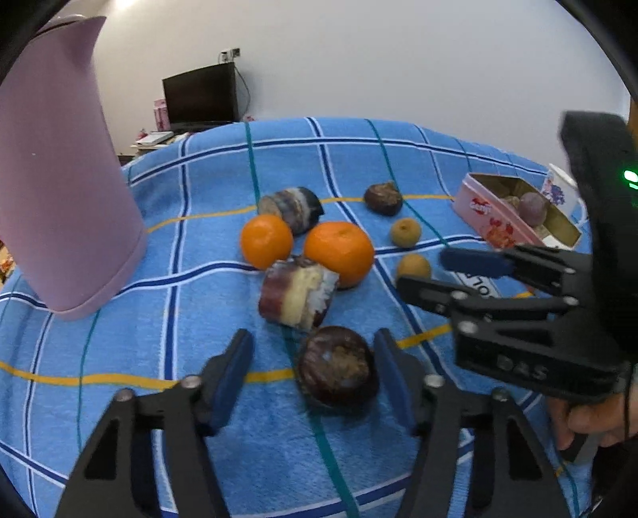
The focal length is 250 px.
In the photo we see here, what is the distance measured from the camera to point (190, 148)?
0.735ft

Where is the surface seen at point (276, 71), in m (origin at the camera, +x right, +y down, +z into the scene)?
(-0.217, -1.235, 1.106)

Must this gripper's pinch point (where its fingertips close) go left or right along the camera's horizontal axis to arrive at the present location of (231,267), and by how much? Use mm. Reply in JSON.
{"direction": "left", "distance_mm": 57}

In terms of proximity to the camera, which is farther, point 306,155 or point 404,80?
point 404,80

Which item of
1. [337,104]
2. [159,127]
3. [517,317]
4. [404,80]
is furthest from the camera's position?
[159,127]

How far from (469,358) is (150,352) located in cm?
16.9

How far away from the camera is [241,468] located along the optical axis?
0.084m

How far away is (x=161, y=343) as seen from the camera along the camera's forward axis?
127mm

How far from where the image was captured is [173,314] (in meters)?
0.142

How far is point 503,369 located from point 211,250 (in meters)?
0.198

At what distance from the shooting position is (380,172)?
0.260 metres

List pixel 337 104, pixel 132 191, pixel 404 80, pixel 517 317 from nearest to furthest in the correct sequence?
pixel 517 317 < pixel 132 191 < pixel 404 80 < pixel 337 104

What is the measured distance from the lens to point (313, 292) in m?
0.121

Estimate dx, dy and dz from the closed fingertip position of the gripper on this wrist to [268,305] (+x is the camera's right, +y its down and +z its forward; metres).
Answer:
(-0.023, -0.018, -0.005)

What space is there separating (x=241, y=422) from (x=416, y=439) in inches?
3.58

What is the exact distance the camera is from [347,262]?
0.146 metres

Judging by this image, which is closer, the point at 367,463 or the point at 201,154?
the point at 367,463

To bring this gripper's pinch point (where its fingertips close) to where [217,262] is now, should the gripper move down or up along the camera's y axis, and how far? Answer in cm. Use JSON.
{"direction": "up", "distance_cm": 4.2}

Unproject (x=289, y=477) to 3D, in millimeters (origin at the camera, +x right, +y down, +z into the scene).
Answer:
(-11, 95, 83)

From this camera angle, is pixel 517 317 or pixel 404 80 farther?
pixel 404 80

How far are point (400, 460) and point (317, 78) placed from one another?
5.091 feet

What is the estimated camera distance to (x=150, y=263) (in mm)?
172

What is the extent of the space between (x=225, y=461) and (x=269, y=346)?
0.231 ft

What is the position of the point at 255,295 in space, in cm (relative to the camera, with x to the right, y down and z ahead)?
(-3.6, 1.5, 15.3)

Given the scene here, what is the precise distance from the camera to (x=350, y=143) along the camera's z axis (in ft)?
0.840

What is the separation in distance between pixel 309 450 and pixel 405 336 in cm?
8.8

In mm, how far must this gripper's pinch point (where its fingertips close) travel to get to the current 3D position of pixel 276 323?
24
